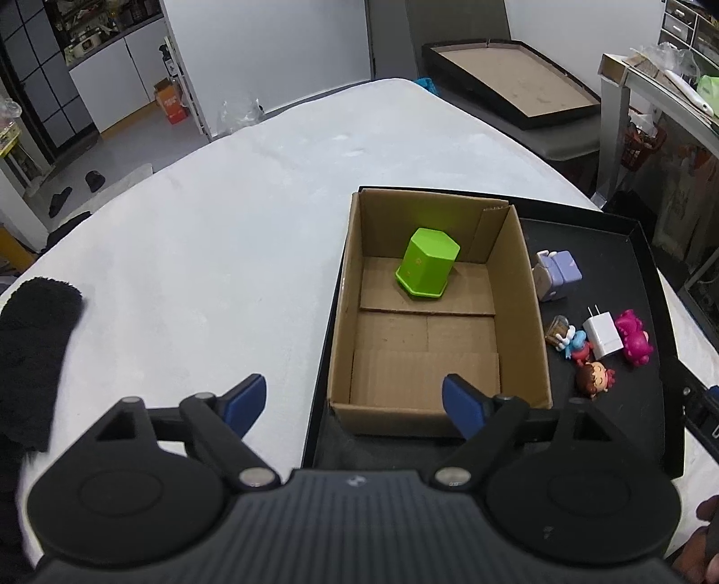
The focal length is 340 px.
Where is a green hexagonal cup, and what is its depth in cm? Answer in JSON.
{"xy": [427, 268], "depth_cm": 29.8}
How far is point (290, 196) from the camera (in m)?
0.459
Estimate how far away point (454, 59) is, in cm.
62.8
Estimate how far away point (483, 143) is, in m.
0.484
